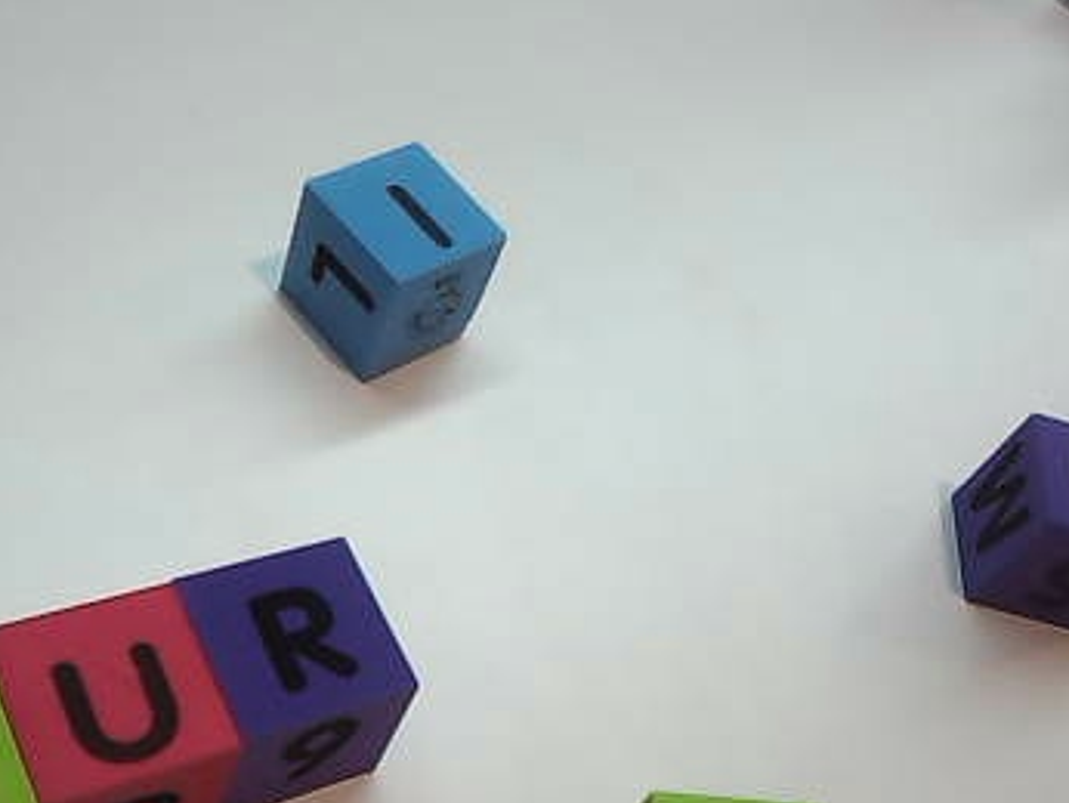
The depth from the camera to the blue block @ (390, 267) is 45.4cm.
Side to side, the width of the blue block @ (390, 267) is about 7.0cm.
